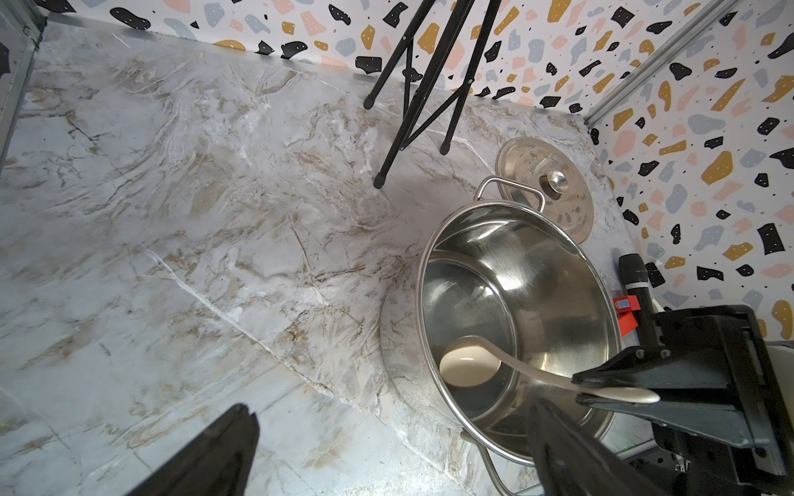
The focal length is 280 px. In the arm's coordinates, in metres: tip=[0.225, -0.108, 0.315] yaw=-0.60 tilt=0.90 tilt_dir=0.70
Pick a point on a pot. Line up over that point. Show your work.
Pot: at (515, 266)
Spot straight below the gripper: (318, 390)
Gap right in the picture ≈ 0.285 m
Gap up in the picture ≈ 0.166 m
Picture right, in the arm's axes = (cos(yaw), sin(yaw)) = (cos(-0.60), sin(-0.60)) = (0.825, -0.565)
Picture up, in the arm's axes = (-sin(yaw), cos(yaw)) = (0.565, 0.825)
Move = gap right × picture right + gap up × picture up = 0.285 × (0.825, -0.565) + 0.166 × (0.565, 0.825) = (0.329, -0.024) m
Target = tip + move = (0.225, -0.108) + (0.329, -0.024) = (0.554, -0.132) m
Length of the move = √(0.329² + (-0.024)²) = 0.330 m
Already lined up (within 0.02 m)? 0.330 ≥ 0.02, so no
